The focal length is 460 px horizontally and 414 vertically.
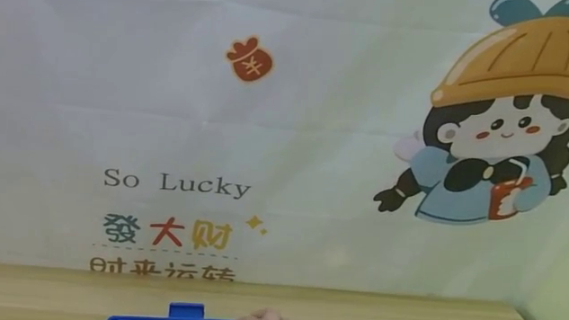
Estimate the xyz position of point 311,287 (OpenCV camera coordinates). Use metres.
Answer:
(0.042, 0.240, 0.812)

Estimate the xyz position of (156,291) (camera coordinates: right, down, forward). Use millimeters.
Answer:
(-207, 239, 734)

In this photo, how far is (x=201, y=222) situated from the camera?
2.329 ft

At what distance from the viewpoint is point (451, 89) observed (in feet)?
2.110

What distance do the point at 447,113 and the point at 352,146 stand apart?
5.01 inches

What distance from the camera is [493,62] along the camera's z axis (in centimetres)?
62.8

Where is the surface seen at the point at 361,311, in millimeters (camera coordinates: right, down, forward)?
(117, 268, 780)

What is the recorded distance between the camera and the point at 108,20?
1.713 ft

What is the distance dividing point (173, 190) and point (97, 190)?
11.2 centimetres

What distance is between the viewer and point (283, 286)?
0.804 m

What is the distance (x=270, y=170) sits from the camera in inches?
26.40

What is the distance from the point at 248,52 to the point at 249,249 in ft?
1.176

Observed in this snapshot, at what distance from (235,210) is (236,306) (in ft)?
0.557

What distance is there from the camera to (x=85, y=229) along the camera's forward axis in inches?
27.34

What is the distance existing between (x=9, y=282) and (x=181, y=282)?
0.281 metres

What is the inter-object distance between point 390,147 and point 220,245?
1.004 ft

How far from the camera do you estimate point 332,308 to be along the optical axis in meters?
0.778

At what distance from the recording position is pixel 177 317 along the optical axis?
659 mm
